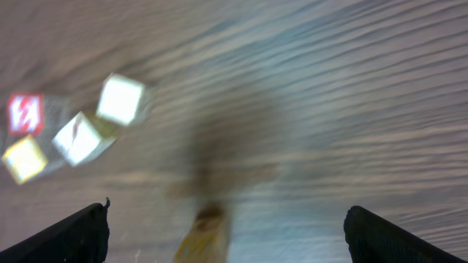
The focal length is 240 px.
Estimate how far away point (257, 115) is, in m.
0.210
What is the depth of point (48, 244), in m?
0.064
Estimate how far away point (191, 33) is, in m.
0.207
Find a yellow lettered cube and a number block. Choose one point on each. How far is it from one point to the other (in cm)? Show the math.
Yellow lettered cube: at (23, 158), depth ≈ 20.5 cm
Number block: at (25, 105), depth ≈ 19.9 cm
Difference in the image plane ≈ 4.6 cm
Depth difference = 20.5 - 19.9 = 0.6 cm
Distance = √(difference in the image plane² + depth difference²) = √(4.6² + 0.6²) = 4.6 cm
